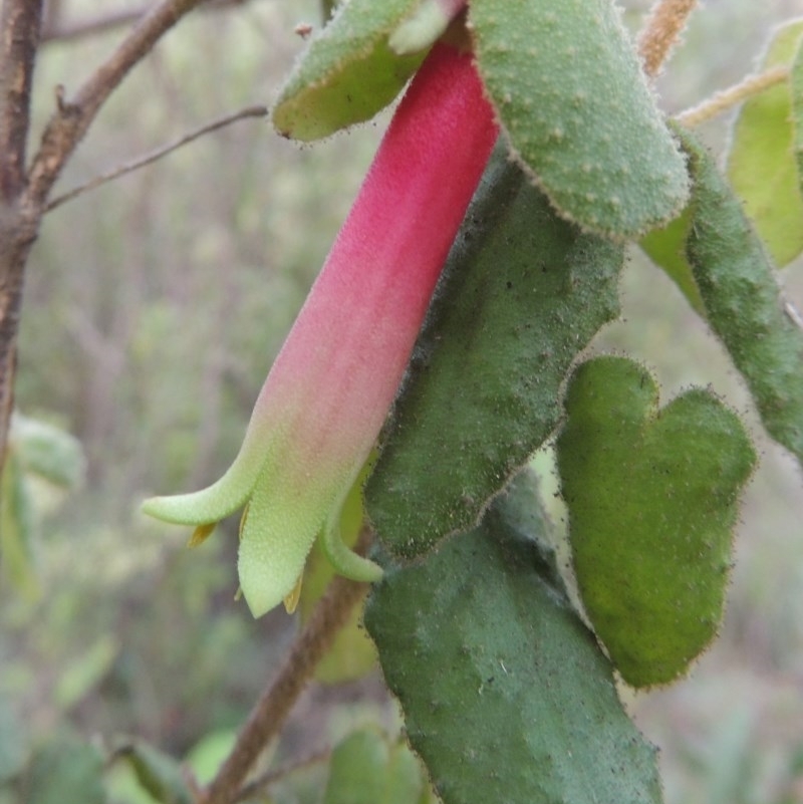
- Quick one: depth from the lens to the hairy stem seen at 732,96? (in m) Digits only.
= 0.084
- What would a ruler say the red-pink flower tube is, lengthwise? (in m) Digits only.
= 0.028
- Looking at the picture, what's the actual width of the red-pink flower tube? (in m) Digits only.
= 0.006
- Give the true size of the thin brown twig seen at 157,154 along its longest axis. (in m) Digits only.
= 0.014
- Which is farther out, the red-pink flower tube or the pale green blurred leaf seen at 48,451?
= pale green blurred leaf
